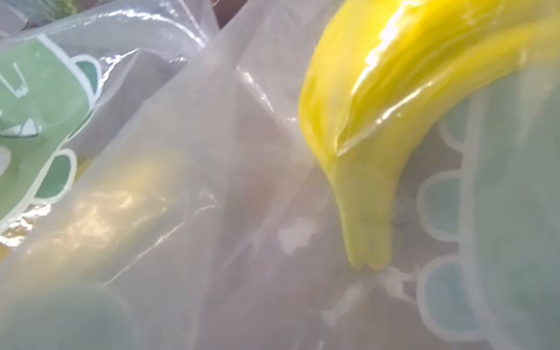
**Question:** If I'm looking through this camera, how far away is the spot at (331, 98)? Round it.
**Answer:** Roughly 14 centimetres from the viewpoint.

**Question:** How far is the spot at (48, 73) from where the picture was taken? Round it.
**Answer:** It's about 27 centimetres away.

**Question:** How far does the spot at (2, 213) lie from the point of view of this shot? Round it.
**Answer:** About 24 centimetres from the camera.

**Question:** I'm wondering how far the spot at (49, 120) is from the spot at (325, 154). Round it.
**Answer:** About 21 centimetres, straight-line.

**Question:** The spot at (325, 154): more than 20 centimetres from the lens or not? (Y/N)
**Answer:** N

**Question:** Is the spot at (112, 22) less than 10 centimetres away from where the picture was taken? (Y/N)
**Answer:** N

